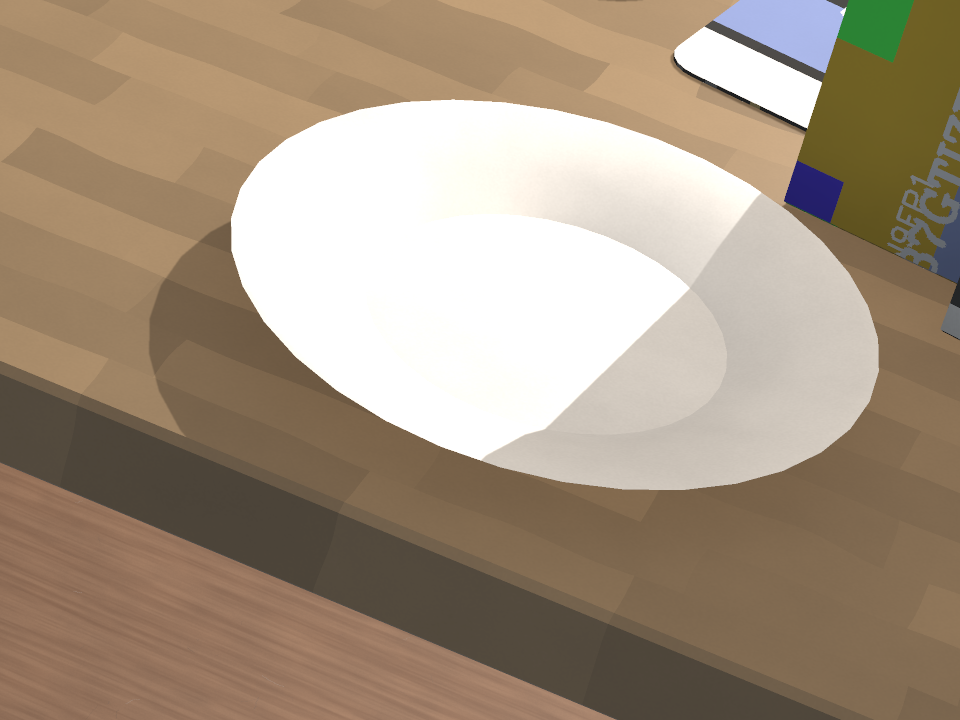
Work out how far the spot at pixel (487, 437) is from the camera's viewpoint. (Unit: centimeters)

70.9

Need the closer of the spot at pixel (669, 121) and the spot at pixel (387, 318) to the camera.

spot at pixel (387, 318)

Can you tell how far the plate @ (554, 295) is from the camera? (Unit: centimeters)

78.0

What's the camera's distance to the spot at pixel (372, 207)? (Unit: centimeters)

78.7

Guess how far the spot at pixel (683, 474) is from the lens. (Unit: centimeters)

71.0

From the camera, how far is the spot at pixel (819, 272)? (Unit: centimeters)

79.5

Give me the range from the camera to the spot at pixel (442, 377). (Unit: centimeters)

74.0

